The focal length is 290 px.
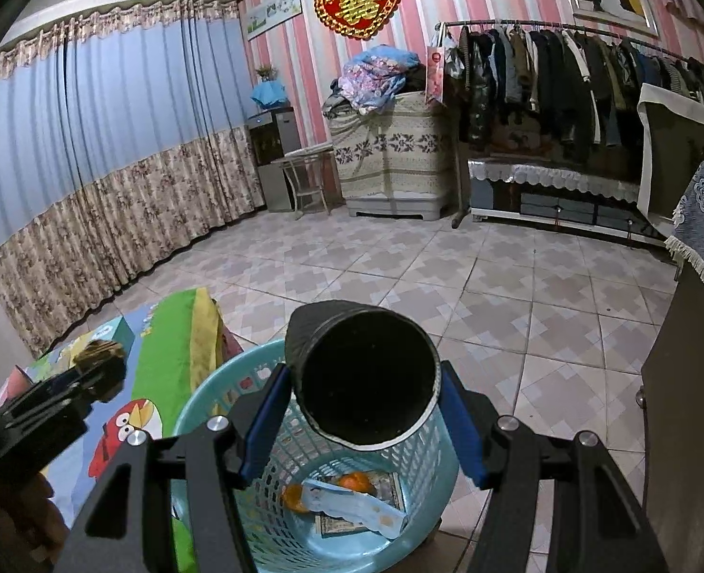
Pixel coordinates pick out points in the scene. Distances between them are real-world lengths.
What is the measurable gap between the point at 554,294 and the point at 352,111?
166.3 centimetres

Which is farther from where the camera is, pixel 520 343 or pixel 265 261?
pixel 265 261

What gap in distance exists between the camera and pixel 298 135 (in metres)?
2.629

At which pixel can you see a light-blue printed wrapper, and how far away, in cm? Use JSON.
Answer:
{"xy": [356, 506], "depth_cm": 31.4}

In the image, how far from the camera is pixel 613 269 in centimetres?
107.2

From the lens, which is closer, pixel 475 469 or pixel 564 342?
pixel 475 469

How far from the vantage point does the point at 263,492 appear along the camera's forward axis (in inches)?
11.84

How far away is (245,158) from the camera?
8.906 ft

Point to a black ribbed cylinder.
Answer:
(365, 372)

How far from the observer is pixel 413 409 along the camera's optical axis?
107 mm

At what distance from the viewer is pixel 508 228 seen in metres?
1.655

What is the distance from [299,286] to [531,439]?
1.448 metres

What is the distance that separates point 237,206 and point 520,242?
102.20 inches

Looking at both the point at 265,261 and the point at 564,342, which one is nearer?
the point at 564,342

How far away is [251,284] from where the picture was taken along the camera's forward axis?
1.587 m

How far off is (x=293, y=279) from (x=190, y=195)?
5.564 feet

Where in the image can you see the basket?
(437,458)

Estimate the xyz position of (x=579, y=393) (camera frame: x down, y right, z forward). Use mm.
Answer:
(321, 678, 637)

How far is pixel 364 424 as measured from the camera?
0.371 ft

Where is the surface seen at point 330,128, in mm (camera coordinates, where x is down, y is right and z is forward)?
(-1158, -165, 1938)
